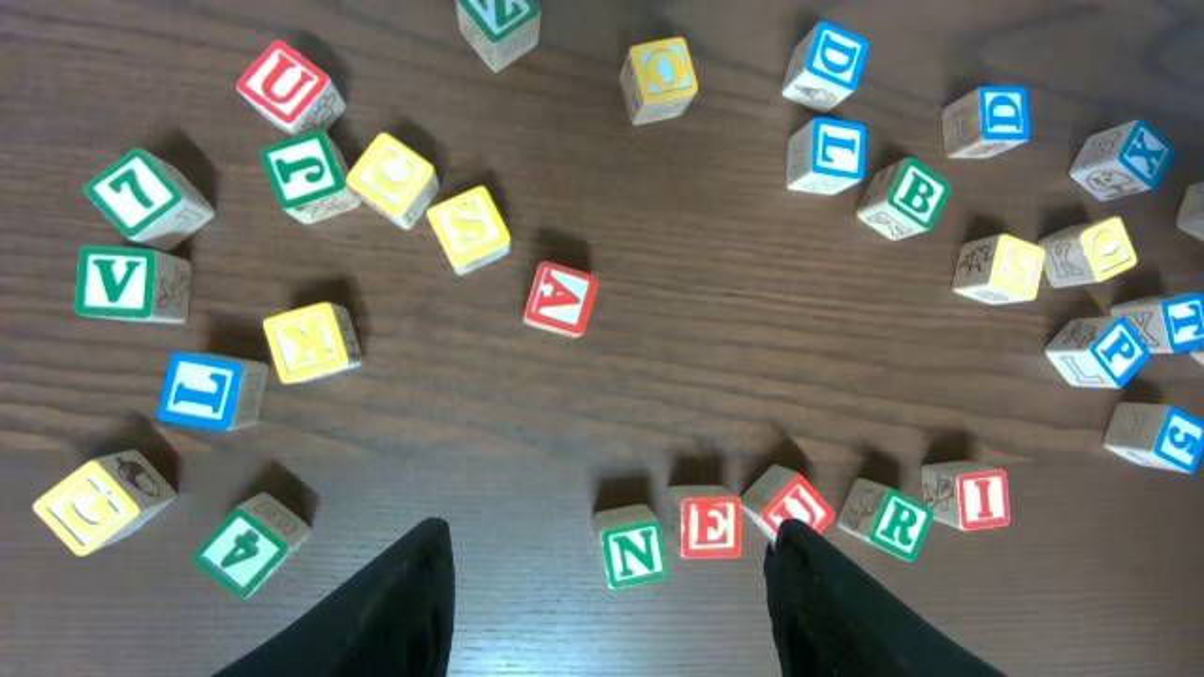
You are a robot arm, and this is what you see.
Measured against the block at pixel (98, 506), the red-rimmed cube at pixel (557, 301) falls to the right in the image.
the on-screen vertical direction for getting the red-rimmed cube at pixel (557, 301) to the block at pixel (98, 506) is down
